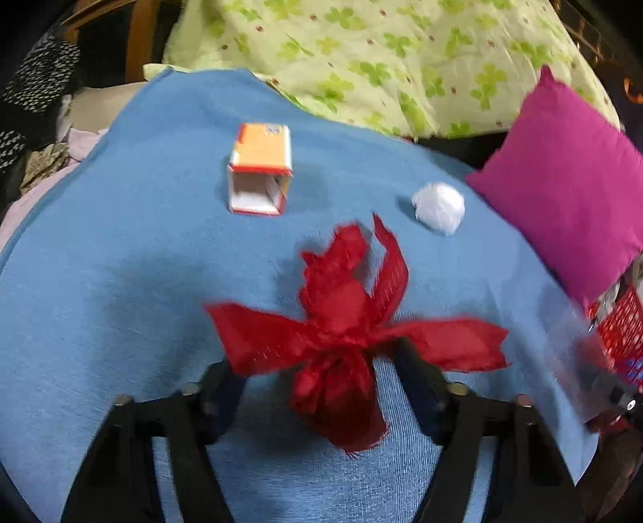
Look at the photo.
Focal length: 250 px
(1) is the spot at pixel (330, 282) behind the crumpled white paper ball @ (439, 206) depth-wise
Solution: No.
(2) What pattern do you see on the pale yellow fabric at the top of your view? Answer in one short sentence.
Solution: It has a pattern of green clover-like leaves.
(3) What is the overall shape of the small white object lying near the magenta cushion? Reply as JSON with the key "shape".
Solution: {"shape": "round"}
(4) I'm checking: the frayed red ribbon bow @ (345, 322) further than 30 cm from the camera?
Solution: No.
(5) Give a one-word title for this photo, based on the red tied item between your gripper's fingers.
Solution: Bow
